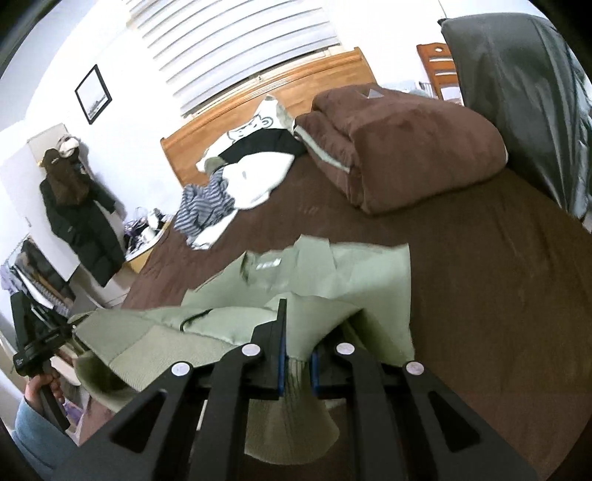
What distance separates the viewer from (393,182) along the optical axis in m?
0.430

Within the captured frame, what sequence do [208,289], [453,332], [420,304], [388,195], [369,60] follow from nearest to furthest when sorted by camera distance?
1. [453,332]
2. [420,304]
3. [388,195]
4. [208,289]
5. [369,60]

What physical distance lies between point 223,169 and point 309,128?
0.398m

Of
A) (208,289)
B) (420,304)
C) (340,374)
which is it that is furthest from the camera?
(208,289)

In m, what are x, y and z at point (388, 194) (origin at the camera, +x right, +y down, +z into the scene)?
(0.196, -0.109, 0.444)

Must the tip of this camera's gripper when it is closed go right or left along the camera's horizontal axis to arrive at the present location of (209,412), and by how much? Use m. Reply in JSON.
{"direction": "left", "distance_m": 0.024}

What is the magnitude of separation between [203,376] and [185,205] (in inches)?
34.21

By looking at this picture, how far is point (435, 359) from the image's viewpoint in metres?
0.240

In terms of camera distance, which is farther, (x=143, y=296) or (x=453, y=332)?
(x=143, y=296)

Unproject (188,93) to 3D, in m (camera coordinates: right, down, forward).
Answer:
(-0.698, -0.996, 1.126)

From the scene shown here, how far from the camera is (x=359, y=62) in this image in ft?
3.307

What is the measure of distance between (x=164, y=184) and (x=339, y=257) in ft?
5.407

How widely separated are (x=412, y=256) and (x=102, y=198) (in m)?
2.131

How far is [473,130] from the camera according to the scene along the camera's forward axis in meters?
0.365

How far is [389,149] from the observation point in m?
0.418

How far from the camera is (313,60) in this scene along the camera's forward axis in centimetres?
106.5

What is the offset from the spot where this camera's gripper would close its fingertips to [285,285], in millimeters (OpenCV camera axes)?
(-21, 44, 331)

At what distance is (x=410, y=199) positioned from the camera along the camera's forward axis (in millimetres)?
446

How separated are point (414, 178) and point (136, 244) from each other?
190.9 centimetres

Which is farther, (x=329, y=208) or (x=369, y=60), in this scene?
(x=369, y=60)

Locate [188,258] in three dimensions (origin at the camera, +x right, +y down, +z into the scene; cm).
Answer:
(-39.5, 4.4, 77.7)

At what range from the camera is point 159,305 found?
0.621 m

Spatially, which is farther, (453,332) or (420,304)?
(420,304)

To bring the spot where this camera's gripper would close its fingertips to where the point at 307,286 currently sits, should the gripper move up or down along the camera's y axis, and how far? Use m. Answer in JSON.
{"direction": "down", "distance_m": 0.040}

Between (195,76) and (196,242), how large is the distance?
1136mm

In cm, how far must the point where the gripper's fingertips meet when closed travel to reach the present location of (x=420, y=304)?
27.3

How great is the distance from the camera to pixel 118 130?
1.190 m
